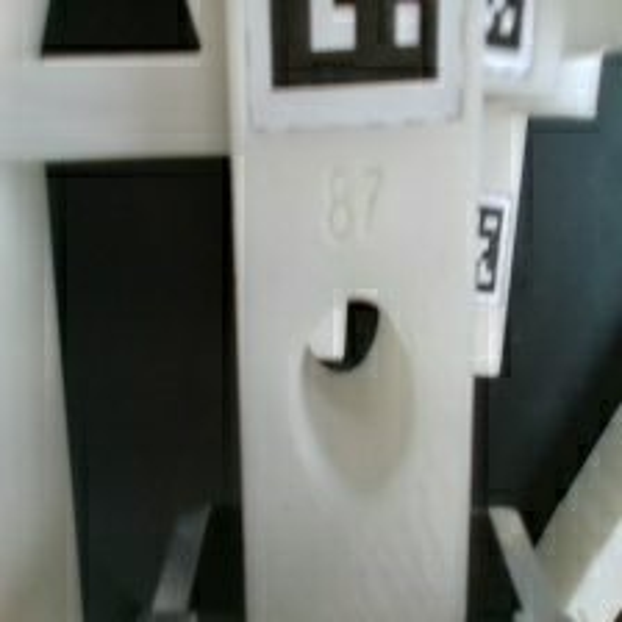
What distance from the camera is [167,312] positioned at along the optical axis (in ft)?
0.689

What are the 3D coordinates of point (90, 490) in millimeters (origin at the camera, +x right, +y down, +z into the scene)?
(-112, 51, 219)

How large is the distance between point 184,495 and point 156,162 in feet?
0.307

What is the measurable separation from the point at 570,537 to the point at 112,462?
229 mm

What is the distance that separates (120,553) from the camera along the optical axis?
0.740 feet

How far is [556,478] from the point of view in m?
0.228

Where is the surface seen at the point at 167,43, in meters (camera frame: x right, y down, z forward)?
(-0.065, -0.065, 0.194)

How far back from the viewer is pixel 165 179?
0.202 m

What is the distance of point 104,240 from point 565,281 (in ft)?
0.723

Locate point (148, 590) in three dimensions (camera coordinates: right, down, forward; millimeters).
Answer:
(-87, 83, 229)

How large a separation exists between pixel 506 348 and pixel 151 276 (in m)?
0.174

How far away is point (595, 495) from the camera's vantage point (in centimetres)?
21.6

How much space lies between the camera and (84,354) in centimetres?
21.0

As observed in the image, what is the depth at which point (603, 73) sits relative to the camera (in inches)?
7.96

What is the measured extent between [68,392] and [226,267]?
0.083 metres

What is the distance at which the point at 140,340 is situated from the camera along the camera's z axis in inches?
8.30

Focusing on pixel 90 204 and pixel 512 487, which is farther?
pixel 512 487

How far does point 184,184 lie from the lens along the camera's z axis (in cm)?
20.2

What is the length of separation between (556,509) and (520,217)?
0.091 meters
